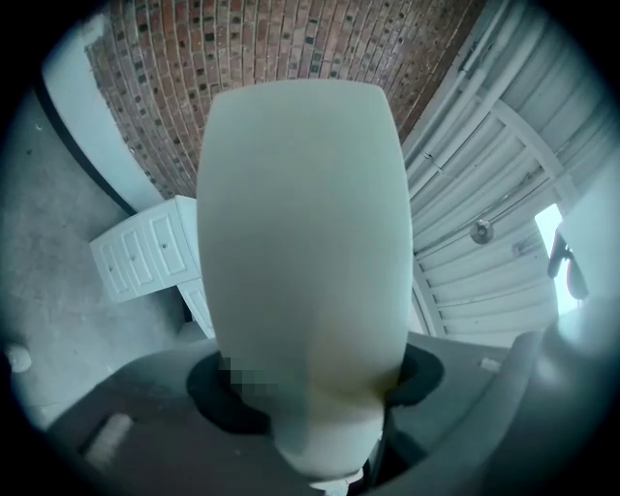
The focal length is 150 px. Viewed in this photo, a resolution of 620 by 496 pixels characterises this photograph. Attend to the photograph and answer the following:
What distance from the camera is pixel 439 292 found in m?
1.481

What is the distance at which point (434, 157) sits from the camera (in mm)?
919

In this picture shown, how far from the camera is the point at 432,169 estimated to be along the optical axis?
935mm

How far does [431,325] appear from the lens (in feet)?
4.710

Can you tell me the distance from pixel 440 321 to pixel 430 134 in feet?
7.075

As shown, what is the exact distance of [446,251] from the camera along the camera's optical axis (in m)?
1.329

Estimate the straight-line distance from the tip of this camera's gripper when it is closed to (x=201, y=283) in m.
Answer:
0.696

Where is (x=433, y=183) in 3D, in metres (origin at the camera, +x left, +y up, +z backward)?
(-1.328, 0.731, -1.257)

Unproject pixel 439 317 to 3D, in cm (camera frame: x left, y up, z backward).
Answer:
(-168.8, -90.2, -148.6)

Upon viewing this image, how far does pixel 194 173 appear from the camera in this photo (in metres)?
0.711

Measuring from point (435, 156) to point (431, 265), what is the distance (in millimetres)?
1288

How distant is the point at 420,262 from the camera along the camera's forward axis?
66.86 inches

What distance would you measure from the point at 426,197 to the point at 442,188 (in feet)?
0.705

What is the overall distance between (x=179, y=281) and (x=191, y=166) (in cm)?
66.9

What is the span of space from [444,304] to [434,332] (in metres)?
0.383

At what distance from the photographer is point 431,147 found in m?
0.892

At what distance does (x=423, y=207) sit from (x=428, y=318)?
138.3 cm

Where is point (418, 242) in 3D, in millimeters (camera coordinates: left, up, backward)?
(-1385, 95, -1684)

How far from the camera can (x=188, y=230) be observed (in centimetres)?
51.8
